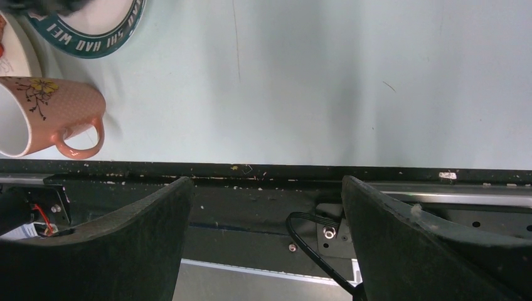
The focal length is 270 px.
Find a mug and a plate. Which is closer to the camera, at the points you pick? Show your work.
Mug: at (52, 109), depth ≈ 28.0 cm
Plate: at (89, 34), depth ≈ 31.7 cm
Depths: 28.0 < 31.7
Closer: mug
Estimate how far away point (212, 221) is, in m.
0.359
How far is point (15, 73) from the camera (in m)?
0.382
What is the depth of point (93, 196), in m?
0.417
